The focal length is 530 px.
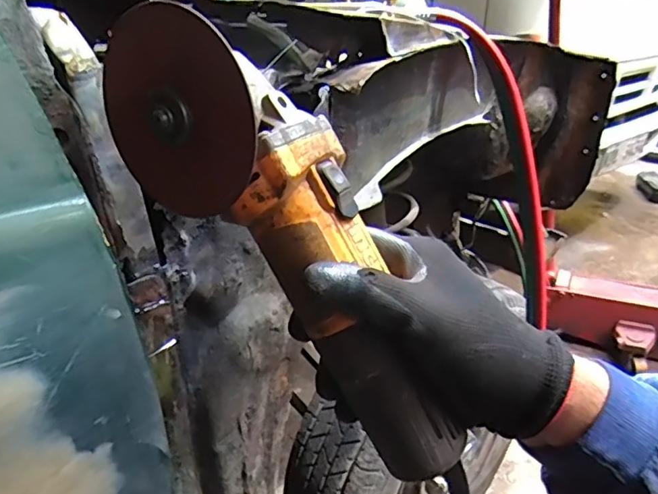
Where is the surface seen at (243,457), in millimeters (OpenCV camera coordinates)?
(-75, 186, 472)

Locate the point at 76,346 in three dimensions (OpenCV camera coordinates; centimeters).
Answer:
(-11.9, 4.7, 25.4)

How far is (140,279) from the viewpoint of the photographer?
0.360 m

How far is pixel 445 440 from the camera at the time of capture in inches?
11.77

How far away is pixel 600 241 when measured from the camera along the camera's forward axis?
264.7 cm

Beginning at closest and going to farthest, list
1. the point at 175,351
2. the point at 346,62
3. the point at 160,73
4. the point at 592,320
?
1. the point at 160,73
2. the point at 175,351
3. the point at 346,62
4. the point at 592,320

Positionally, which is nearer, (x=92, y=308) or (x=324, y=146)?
(x=92, y=308)

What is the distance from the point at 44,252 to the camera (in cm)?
23.7

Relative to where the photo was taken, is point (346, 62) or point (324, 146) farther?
point (346, 62)

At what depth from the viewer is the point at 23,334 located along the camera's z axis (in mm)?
236

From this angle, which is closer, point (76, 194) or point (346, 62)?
point (76, 194)

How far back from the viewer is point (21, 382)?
0.783 feet

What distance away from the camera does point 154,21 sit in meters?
0.255

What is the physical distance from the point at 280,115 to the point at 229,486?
1.135ft

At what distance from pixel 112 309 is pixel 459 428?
201 millimetres

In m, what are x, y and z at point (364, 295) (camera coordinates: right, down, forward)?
(0.018, 0.024, 0.265)

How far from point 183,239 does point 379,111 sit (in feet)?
0.943

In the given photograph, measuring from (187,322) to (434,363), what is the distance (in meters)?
0.205

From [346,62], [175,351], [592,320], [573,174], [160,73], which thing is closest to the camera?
[160,73]

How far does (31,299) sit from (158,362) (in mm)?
163

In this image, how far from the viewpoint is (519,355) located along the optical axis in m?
0.282

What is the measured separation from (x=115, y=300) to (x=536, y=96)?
0.873 metres

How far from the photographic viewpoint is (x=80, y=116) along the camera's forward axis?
0.299 m
